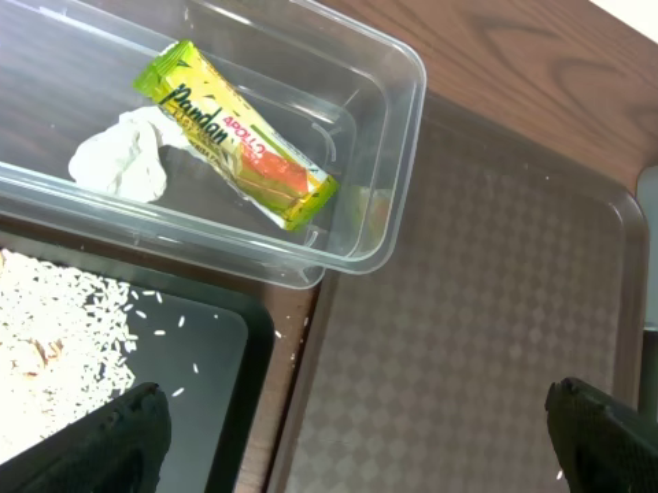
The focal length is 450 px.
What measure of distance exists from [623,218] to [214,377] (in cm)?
39.6

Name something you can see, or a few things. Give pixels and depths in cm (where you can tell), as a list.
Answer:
- black tray [222, 377]: 28.8 cm
- clear tub [385, 206]
- snack wrapper [236, 134]: 29.5 cm

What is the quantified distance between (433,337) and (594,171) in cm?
22.9

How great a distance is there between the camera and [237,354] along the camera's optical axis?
294 mm

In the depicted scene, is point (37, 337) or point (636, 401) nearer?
point (37, 337)

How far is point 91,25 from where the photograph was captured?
29.8 centimetres

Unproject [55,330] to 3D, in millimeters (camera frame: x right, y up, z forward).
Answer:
(-157, -49, 264)

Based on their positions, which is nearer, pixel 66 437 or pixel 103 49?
pixel 66 437

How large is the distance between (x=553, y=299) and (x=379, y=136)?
22.8cm

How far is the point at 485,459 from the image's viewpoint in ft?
1.098

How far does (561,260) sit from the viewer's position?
0.388 metres

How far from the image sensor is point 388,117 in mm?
266

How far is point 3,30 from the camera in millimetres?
284

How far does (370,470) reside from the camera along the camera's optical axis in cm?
30.7

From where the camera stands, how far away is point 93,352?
26.9 cm

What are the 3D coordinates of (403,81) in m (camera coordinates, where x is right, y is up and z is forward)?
(0.043, 0.095, 0.254)

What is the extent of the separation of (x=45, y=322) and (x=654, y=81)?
1.992 ft

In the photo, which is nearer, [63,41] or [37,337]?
[37,337]
